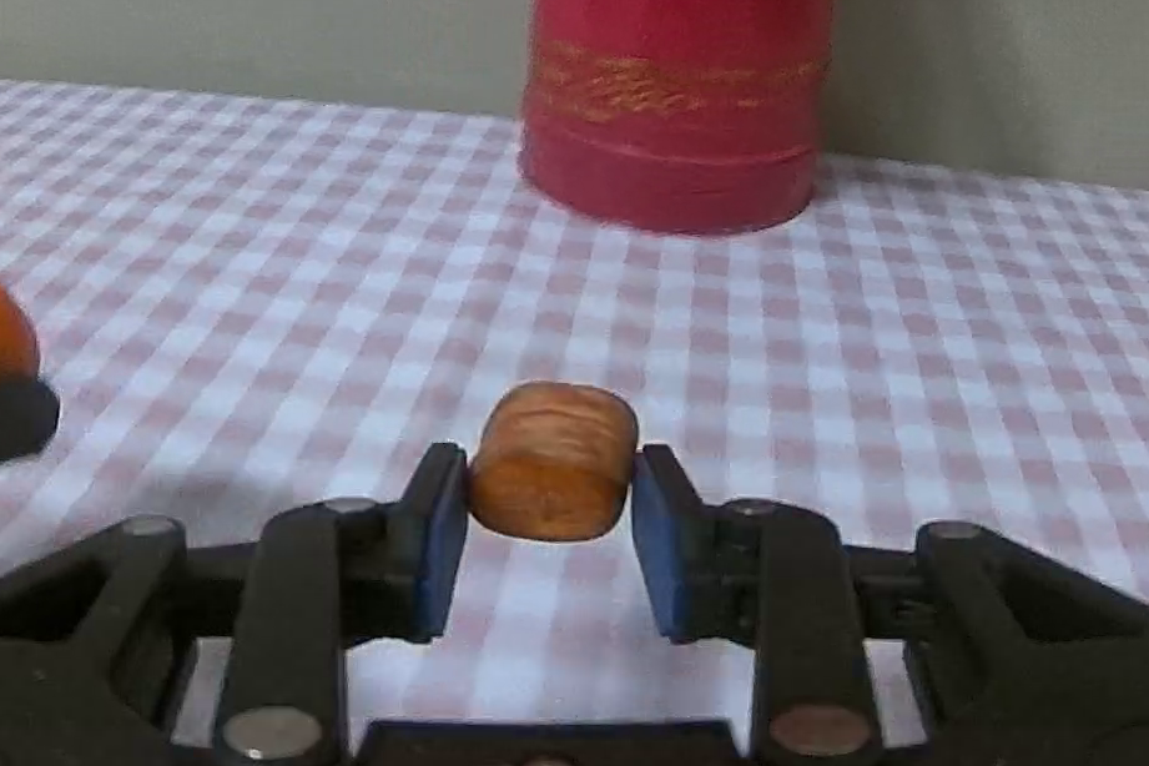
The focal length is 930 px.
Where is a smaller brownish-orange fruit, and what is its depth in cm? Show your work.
Position in the image: (555, 462)
Endpoints: (535, 540), (570, 383)
Span in pixels = √((570 − 535)² + (540 − 383)²) = 161 px
Real span ≈ 2.5 cm
Depth = focal length × real span ÷ span in pixels = 930 × 2.5 ÷ 161 = 14.4 cm
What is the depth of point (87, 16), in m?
0.582
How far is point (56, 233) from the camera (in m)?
0.386
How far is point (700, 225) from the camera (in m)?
0.412
